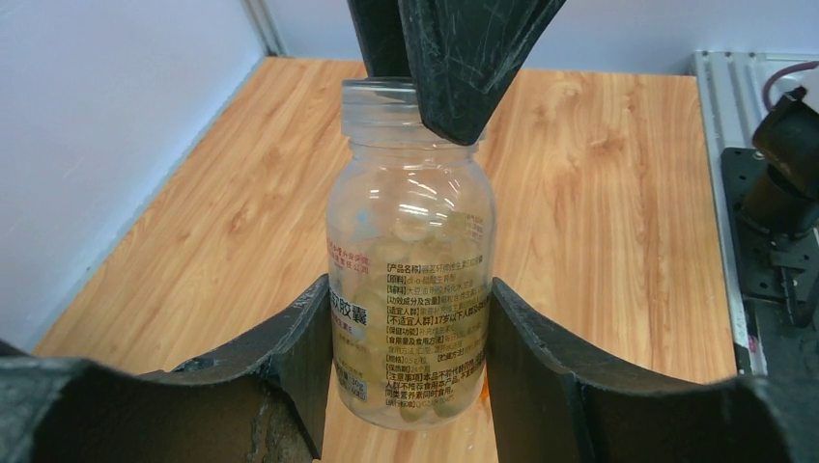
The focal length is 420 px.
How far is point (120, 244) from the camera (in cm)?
54.1
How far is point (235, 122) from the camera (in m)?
0.66
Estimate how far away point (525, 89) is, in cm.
61.7
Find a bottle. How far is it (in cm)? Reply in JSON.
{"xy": [410, 206], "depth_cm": 10.4}
